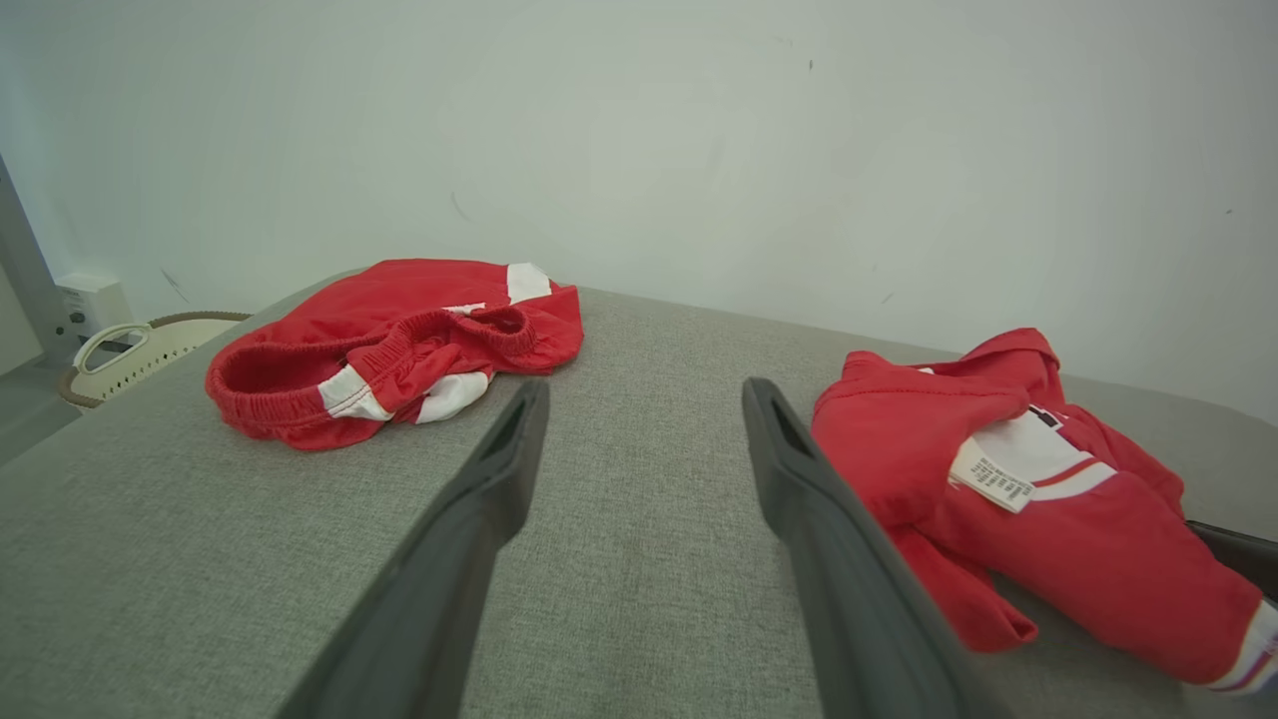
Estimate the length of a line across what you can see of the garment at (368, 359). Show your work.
Real span ~ 23.9 cm
Edge pixels: (226, 421), (550, 281)
Apparent span = sqrt((550 - 226)**2 + (421 - 281)**2) = 353 px
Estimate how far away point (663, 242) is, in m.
0.604
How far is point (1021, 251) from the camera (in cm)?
57.4
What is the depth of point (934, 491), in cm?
17.7
